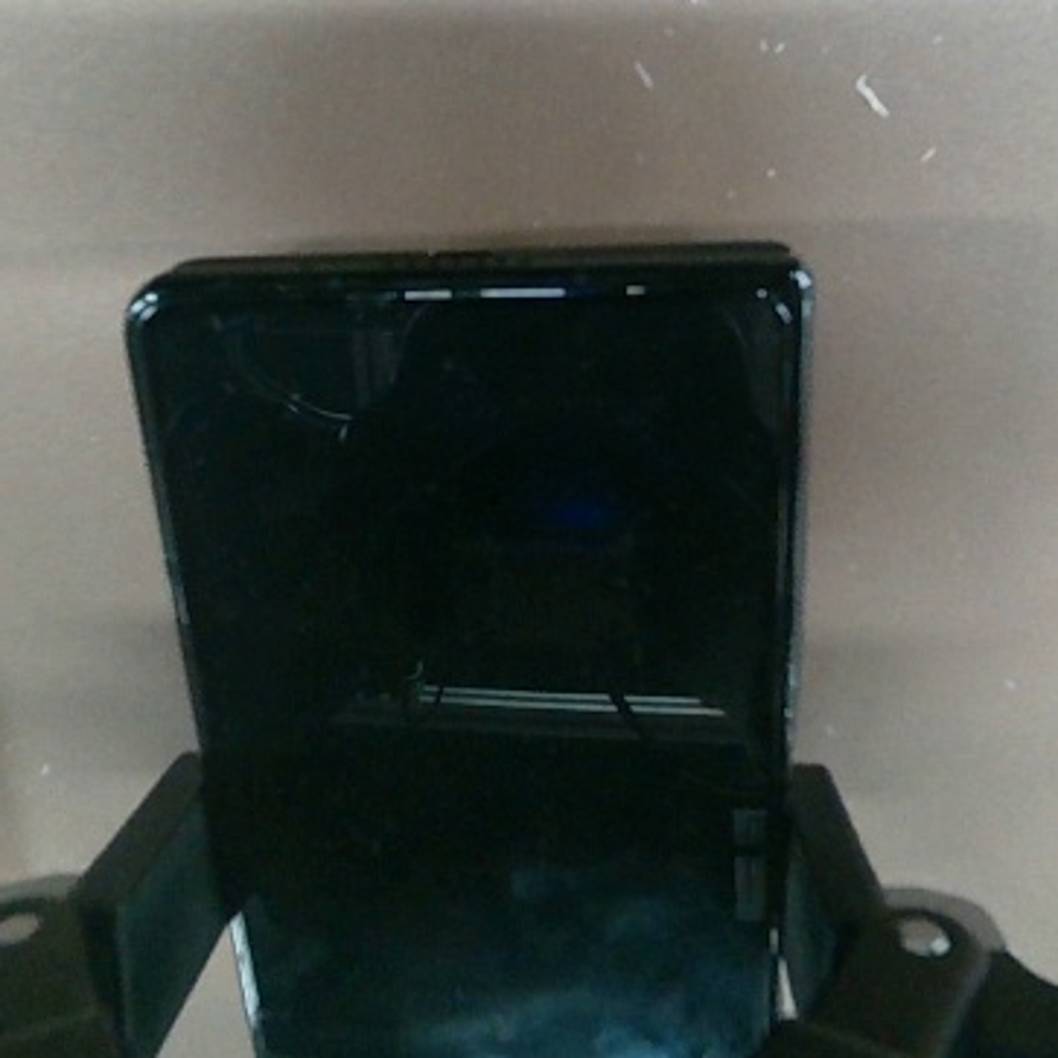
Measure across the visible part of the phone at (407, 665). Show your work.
Actual span ≈ 7.0 cm
Endpoints: (187, 665), (794, 665)
Span in the image = 794 - 187 = 607 px
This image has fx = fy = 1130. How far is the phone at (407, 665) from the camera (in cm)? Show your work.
Distance from the camera = focal length · actual span / span in the image = 1130 · 7.0 / 607 = 13.0 cm
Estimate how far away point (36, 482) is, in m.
0.167
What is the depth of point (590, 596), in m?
0.125
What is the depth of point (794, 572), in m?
0.124
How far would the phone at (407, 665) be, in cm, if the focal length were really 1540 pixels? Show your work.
Distance from the camera = focal length · actual span / span in the image = 1540 · 7.0 / 607 = 17.8 cm
